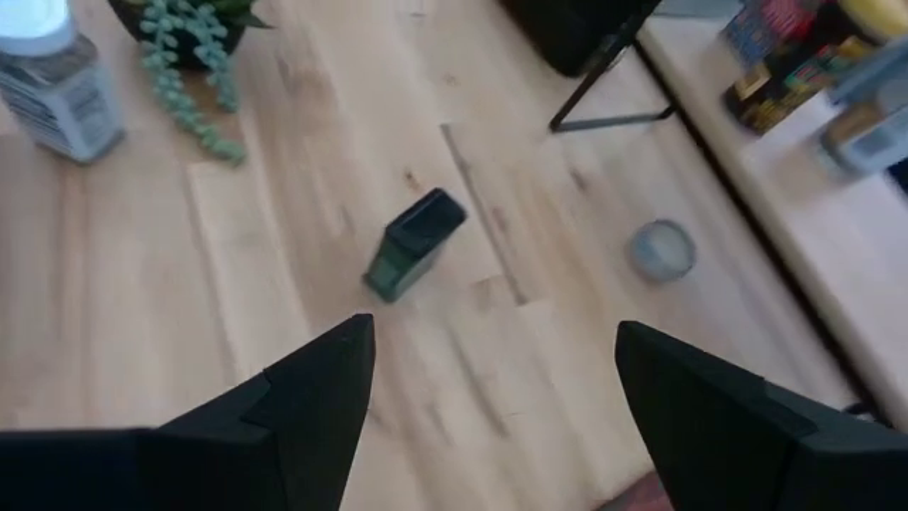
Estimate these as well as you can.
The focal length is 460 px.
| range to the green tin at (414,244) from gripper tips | 7.3in |
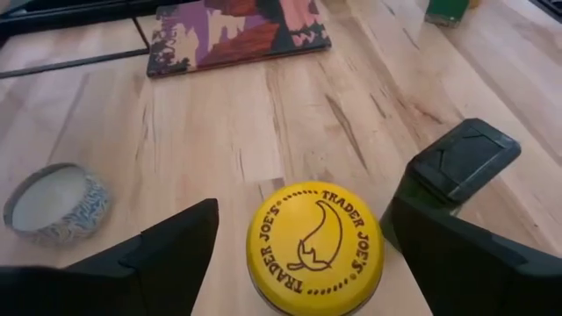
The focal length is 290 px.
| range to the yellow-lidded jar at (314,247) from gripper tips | 0.7in |
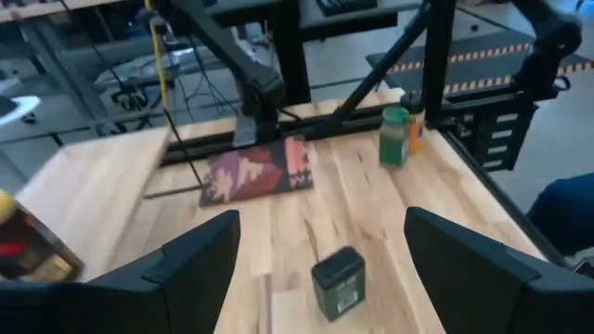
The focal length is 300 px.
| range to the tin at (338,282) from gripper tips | 9.4in |
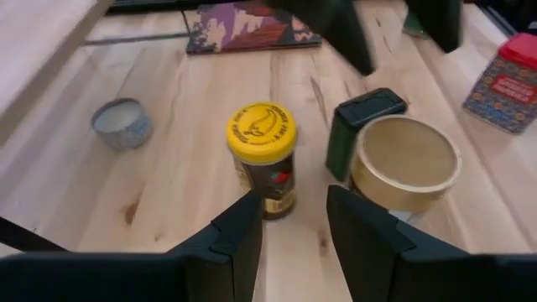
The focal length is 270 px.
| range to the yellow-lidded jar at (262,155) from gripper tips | 2.6in |
